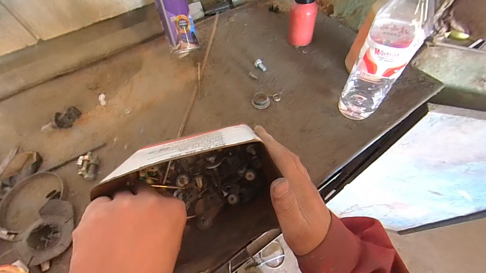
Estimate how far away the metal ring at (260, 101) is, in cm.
41.7
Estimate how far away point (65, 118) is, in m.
0.38
